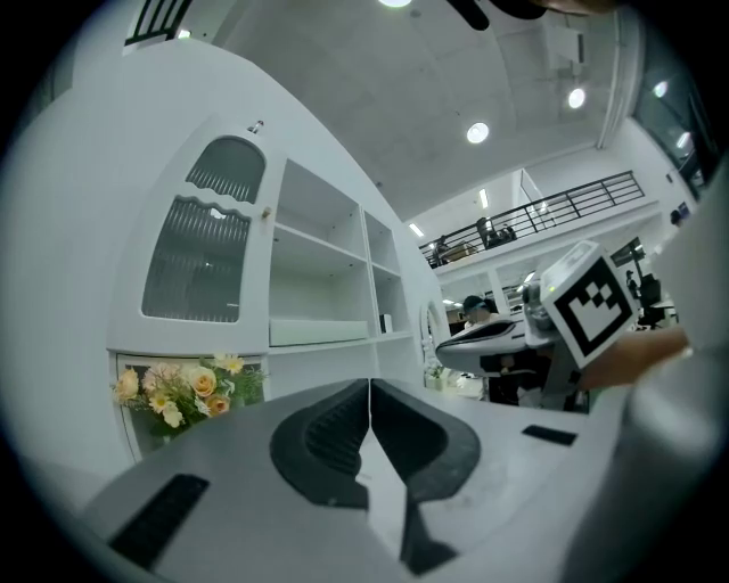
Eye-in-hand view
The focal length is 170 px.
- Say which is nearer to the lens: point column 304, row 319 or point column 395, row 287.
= point column 304, row 319
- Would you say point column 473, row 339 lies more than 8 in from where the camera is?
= no
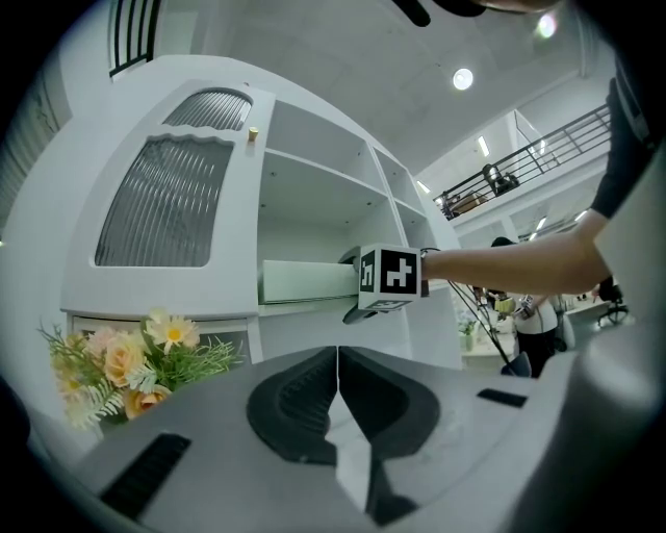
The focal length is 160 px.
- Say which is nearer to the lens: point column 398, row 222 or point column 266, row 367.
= point column 266, row 367
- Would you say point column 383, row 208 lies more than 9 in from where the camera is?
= yes
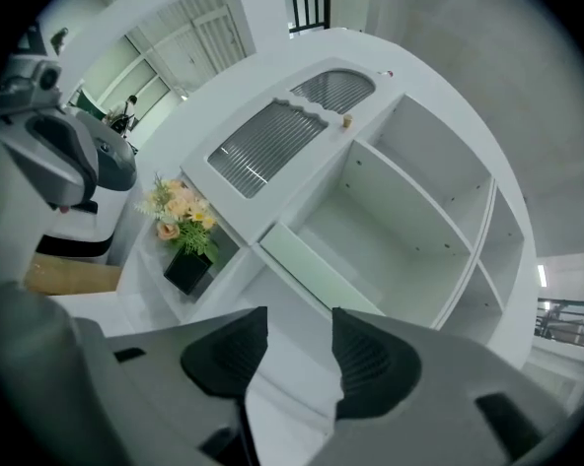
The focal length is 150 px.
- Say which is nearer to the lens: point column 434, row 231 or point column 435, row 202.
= point column 435, row 202
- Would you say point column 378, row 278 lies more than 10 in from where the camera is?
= yes
